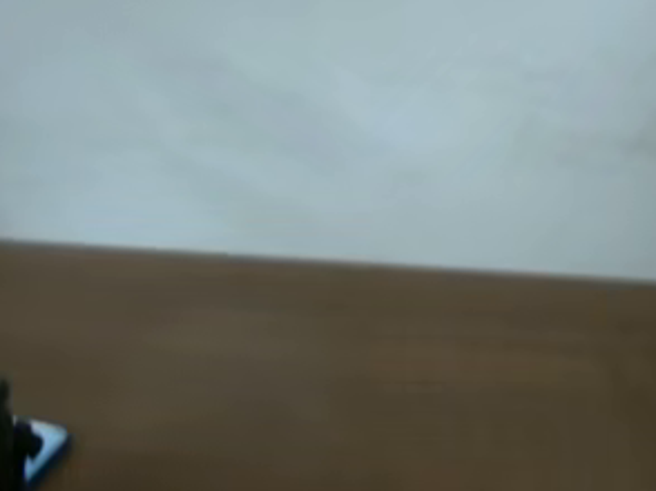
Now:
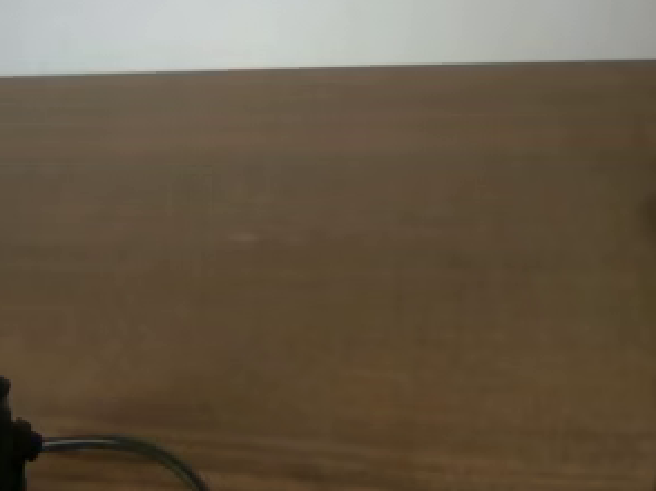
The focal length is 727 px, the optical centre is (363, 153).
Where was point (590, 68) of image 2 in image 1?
[627, 287]
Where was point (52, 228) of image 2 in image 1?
[143, 430]
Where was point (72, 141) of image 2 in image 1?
[159, 327]
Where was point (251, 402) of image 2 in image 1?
out of view
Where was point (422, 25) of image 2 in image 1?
[476, 235]
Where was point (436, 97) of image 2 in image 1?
[484, 310]
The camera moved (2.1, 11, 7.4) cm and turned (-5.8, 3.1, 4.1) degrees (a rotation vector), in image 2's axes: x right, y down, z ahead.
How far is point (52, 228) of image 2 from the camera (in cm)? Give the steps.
Same point in image 1: (143, 430)
Lens distortion: small
Without the rotation = (143, 430) rotated by (5.8, -3.1, -4.1) degrees = (125, 368)
Parallax in y = 368 - 228 = 140 px
Pixels from centre = 368 - 153 = 215 px
Depth = (focal length * move down - pixels from centre * move ahead) / parallax = (727 * 11 - 215 * 7.4) / 140 = (7997 - 1591) / 140 = 6406 / 140 = 45.8 cm
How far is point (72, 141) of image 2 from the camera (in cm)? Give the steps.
Same point in image 1: (159, 327)
Lens distortion: small
Without the rotation = (159, 327) rotated by (5.8, -3.1, -4.1) degrees = (131, 268)
Parallax in y = 268 - 141 = 127 px
Pixels from centre = 268 - 153 = 115 px
Depth = (focal length * move down - pixels from centre * move ahead) / parallax = (727 * 11 - 115 * 7.4) / 127 = (7997 - 851) / 127 = 7146 / 127 = 56.3 cm
